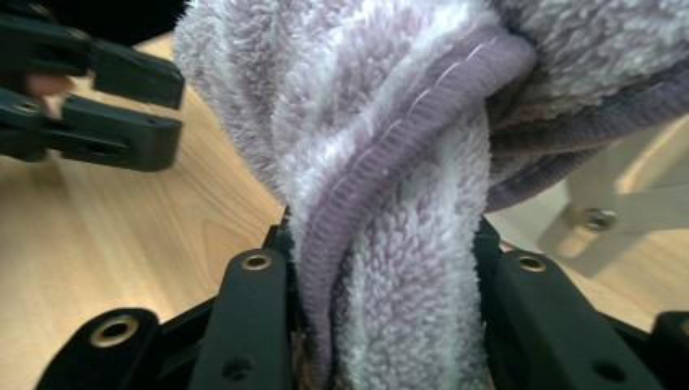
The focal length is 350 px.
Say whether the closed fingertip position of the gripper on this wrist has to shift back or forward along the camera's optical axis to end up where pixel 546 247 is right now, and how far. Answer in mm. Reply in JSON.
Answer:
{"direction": "forward", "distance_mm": 43}

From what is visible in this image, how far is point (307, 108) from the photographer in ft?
0.227

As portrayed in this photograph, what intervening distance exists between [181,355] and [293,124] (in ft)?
0.159

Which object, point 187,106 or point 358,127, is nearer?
point 358,127

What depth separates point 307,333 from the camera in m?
0.072

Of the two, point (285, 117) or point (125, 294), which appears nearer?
point (285, 117)

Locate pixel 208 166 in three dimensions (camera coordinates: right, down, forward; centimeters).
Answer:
(-7.7, -1.6, 20.0)

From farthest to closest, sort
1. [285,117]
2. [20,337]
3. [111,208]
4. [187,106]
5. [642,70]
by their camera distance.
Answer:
[187,106] > [111,208] > [20,337] > [285,117] > [642,70]

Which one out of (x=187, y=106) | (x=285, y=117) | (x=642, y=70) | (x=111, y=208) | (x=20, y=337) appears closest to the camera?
(x=642, y=70)

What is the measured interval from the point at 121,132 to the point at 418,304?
4.91 inches

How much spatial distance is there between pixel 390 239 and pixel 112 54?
0.550 ft

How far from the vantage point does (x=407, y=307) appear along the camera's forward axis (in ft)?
0.218

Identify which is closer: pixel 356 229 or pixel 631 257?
pixel 356 229

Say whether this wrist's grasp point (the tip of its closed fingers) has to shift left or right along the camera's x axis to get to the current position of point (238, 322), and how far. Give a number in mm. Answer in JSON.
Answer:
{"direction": "left", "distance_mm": 25}

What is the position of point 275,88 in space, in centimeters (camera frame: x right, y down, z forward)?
(-1.5, -2.3, 7.8)

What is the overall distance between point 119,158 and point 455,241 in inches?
5.14

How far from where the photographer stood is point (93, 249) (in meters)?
0.170

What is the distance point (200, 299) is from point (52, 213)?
0.333 feet

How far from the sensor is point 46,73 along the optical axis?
159mm

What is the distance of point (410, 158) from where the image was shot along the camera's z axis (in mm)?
61

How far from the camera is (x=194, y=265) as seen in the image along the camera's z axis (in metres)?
0.163

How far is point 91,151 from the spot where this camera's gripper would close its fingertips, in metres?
0.108

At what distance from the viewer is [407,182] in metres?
0.065

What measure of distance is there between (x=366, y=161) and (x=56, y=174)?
0.216 metres

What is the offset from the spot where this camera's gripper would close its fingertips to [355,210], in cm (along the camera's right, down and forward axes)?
(-0.7, -0.4, -4.9)

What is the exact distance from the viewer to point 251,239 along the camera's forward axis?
0.170m

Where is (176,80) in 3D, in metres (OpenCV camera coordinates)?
(-0.084, -0.058, 0.177)
